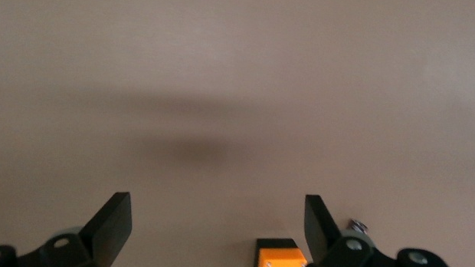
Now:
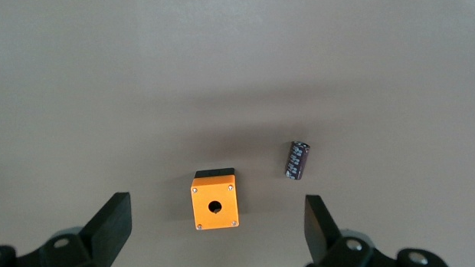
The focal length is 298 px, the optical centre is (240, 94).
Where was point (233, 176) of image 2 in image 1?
[299, 251]
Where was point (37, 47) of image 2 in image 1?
[130, 90]
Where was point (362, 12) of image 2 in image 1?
[429, 115]
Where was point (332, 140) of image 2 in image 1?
[384, 223]
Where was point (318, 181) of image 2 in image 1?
hidden
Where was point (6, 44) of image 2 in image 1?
[98, 80]
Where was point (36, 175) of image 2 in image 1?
hidden
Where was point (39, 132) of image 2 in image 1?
[106, 178]
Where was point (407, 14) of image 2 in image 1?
[462, 123]
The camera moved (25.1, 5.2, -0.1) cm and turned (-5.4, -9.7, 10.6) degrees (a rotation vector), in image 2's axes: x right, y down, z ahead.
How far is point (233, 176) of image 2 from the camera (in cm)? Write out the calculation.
Same point in image 1: (299, 251)
Lens distortion: small
With the camera's turn undone = (299, 251) rotated by (5.4, 9.7, -10.6) degrees = (376, 206)
Shift in x = 376 - 233 = 143 px
Pixels from centre = 376 - 240 = 136 px
Depth = (focal length * move right - pixels from centre * move ahead) / shift = (298 * 25.1 - 136 * (-0.1)) / 143 = (7479.8 - (-13.6)) / 143 = 7493.4 / 143 = 52.4 cm
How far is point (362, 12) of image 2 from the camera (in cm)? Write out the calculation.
Same point in image 1: (429, 115)
Lens distortion: small
With the camera's turn undone = (429, 115) rotated by (5.4, 9.7, -10.6) degrees = (508, 43)
Shift in x = 508 - 362 = 146 px
Pixels from centre = 508 - 240 = 268 px
Depth = (focal length * move right - pixels from centre * move ahead) / shift = (298 * 25.1 - 268 * (-0.1)) / 146 = (7479.8 - (-26.8)) / 146 = 7506.6 / 146 = 51.4 cm
